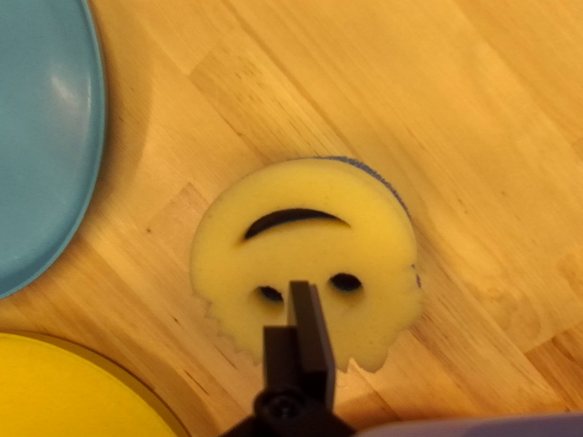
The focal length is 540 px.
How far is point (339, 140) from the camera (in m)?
0.250
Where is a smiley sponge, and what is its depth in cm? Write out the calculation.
Location: (309, 221)
Opposite edges: (190, 264), (414, 264)
Apparent size = 414 − 190 = 224 px
Real size ≈ 9.3 cm
Depth = focal length × real size / apparent size = 540 × 9.3 / 224 = 22.4 cm
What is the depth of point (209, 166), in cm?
27.1
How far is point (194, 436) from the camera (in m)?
0.336
